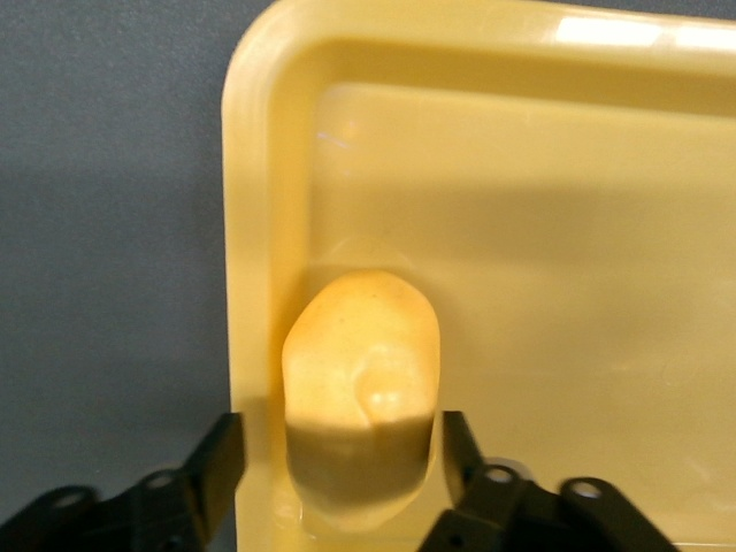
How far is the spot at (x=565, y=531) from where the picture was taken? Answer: 98 millimetres
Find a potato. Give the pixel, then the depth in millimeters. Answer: (x=361, y=381), 143 millimetres
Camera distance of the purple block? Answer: purple block not visible
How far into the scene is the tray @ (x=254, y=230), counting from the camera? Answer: 146 millimetres
